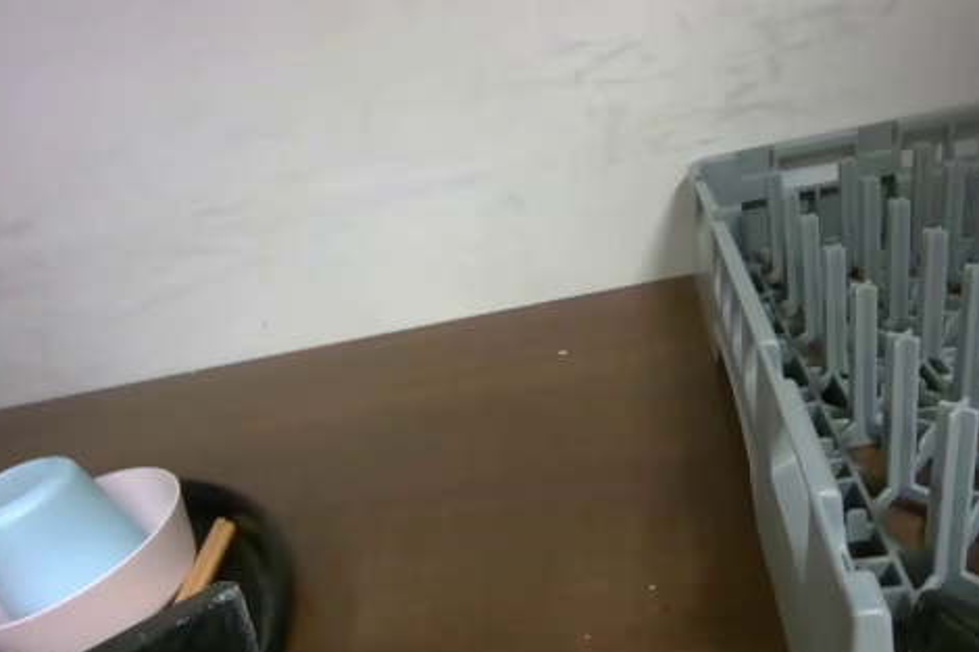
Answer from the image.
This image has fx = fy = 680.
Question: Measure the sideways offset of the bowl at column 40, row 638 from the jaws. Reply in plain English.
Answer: Taken left-right from the claw, the bowl at column 40, row 638 is located 24.9 cm to the left.

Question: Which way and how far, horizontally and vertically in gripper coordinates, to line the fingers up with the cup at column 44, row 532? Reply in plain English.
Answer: The in-plane displacement from the gripper axis to the cup at column 44, row 532 amounts to 25.2 cm to the left and 13.1 cm down.

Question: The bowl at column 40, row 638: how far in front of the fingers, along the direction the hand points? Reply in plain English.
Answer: Ignoring sideways offset, the bowl at column 40, row 638 is ahead of the fingertips along the gripper's axis by 16.1 cm.

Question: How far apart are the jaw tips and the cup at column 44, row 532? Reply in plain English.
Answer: The gap from the gripper tips to the cup at column 44, row 532 is around 33.9 cm.

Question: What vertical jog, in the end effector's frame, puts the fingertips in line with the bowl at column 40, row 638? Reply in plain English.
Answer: According to the wrist camera, the bowl at column 40, row 638 sits relative to the claw's center line at 17.3 cm down.

